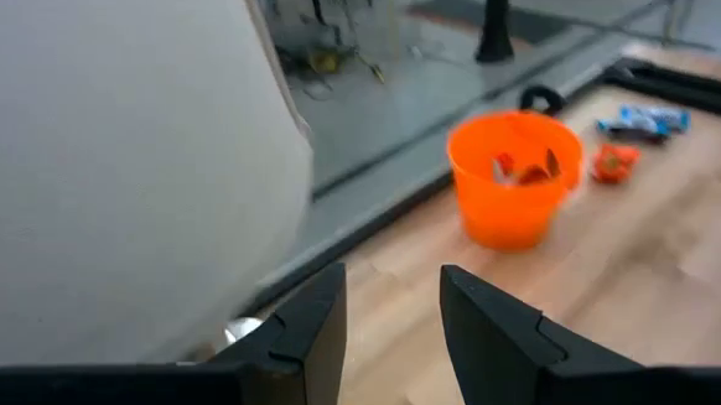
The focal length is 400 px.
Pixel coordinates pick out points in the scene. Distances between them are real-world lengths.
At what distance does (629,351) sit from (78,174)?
456mm

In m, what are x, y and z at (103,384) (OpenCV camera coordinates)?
(-0.023, 0.016, 0.034)

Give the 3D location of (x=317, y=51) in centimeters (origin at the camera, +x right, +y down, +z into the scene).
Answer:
(-32.9, -116.1, 310.3)

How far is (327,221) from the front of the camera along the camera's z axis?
184.2cm

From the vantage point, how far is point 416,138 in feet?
7.237

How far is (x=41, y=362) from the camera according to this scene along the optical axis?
5.30 inches

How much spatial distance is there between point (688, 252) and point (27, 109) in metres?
0.579

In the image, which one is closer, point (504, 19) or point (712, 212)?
point (712, 212)

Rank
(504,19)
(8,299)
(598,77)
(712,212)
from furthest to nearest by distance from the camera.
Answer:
(504,19)
(598,77)
(712,212)
(8,299)

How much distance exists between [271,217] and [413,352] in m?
0.284

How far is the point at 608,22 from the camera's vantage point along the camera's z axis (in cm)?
283.7

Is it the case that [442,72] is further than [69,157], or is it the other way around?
[442,72]

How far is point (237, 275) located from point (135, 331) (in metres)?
0.043

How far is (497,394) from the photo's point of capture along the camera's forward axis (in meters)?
0.072

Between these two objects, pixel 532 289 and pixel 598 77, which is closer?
pixel 532 289

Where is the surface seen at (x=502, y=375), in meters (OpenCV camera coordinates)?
(0.025, 0.031, 0.070)

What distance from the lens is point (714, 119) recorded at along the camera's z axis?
608mm

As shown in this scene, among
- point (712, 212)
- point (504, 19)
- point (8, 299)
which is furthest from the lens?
point (504, 19)

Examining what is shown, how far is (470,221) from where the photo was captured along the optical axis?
1.617ft

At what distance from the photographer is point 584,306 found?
420 mm

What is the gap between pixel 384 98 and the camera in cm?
257.1

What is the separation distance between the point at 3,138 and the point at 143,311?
0.236 feet

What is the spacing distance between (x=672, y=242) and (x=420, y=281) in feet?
0.964
